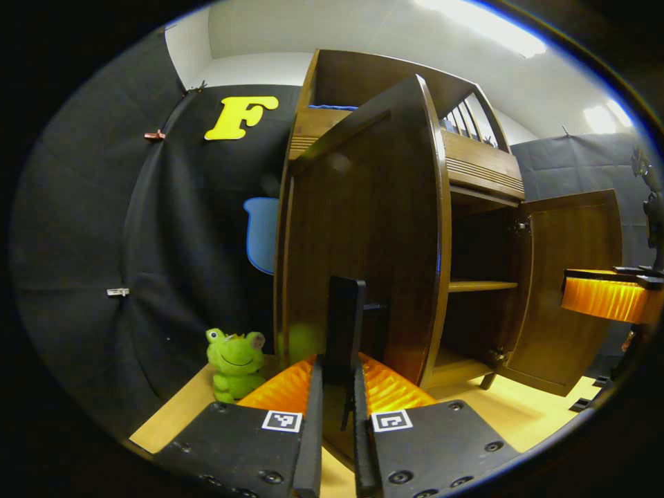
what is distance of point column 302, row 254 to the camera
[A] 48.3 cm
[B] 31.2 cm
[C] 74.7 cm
B
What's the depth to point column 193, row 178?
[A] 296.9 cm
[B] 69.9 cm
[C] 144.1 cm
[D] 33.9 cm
B
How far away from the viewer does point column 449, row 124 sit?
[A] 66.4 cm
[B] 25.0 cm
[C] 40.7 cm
A
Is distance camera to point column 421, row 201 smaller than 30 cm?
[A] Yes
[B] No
A
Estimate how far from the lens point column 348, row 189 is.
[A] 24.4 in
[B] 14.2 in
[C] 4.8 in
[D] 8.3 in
D
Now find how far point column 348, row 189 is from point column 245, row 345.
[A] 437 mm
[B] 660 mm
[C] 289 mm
A
